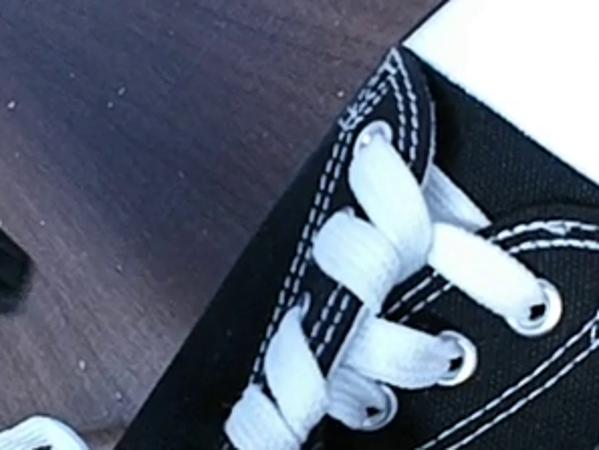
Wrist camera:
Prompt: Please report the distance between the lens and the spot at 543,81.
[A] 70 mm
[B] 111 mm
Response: [B]

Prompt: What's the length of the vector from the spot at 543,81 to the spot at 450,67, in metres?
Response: 0.017 m

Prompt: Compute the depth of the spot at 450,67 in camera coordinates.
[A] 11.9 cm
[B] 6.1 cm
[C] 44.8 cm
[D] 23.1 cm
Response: [A]

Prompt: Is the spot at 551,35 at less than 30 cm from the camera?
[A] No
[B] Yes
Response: [B]

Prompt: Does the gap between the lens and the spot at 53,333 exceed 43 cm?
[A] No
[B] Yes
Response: [A]

